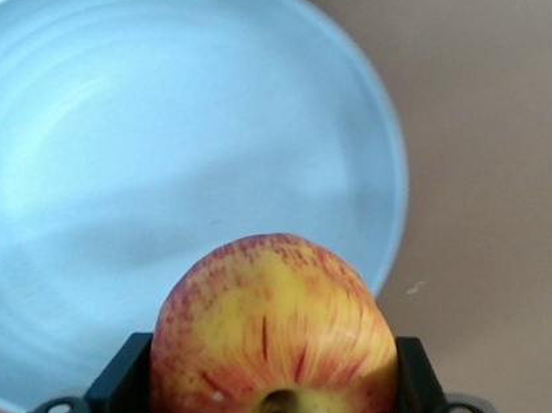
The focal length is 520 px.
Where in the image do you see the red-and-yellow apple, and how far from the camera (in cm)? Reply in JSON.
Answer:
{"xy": [274, 368], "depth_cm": 12.4}

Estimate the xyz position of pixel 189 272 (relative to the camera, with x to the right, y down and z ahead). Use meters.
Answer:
(-0.024, 0.019, 0.148)

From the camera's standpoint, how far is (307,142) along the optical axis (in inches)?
8.97

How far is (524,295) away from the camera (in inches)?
12.22

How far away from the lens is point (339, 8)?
0.706 ft

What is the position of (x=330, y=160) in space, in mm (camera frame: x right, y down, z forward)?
(25, -21, 232)

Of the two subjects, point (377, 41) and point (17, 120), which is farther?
point (377, 41)

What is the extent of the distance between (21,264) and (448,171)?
0.202m

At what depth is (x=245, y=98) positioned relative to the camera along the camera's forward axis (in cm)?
21.5

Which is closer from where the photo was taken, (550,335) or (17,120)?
(17,120)

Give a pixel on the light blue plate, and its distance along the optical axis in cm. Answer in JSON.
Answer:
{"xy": [77, 162], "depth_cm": 21.0}

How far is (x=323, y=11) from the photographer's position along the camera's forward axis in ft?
0.702

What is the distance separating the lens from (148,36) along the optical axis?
19.5 cm

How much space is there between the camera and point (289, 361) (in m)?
0.124

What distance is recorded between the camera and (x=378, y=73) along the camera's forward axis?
0.231 m

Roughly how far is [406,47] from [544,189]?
12.4cm

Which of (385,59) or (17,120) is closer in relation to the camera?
(17,120)

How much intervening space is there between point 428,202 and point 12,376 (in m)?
0.206

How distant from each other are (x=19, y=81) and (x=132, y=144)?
46mm
